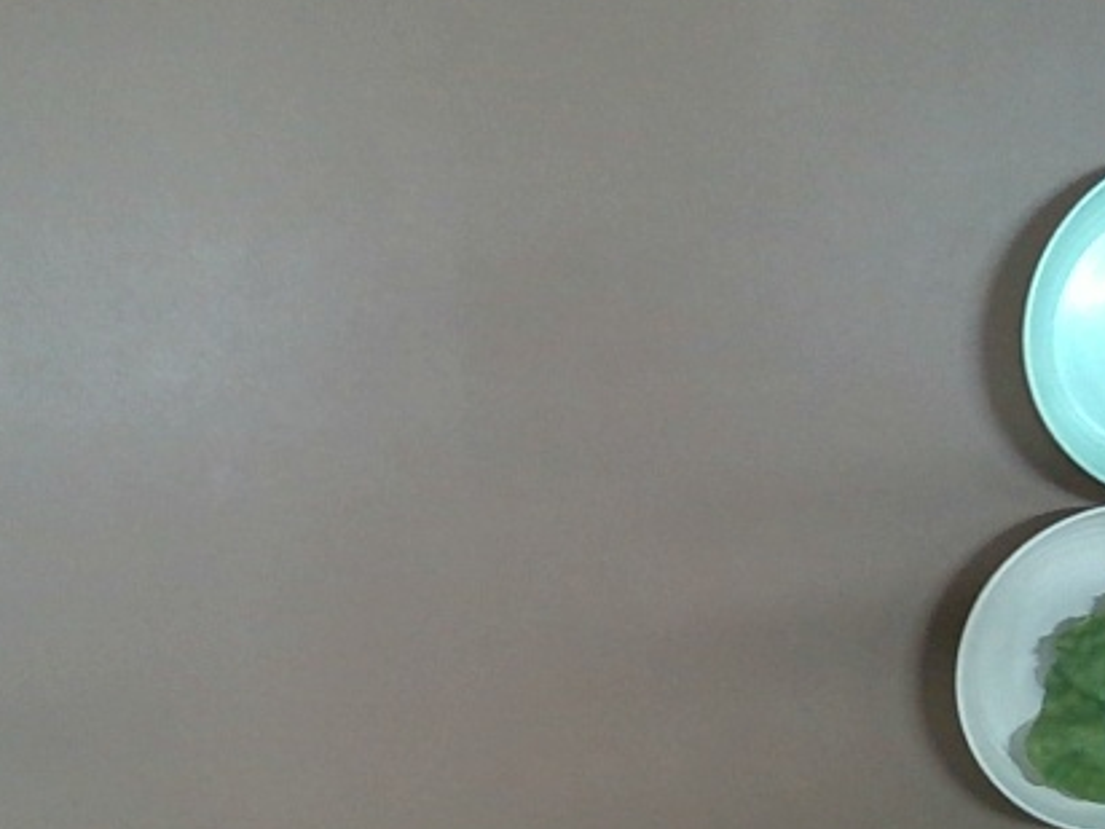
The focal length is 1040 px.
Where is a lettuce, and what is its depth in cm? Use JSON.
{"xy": [1095, 696], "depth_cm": 58.4}
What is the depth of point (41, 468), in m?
0.61
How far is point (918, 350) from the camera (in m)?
0.59
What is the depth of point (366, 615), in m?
0.62
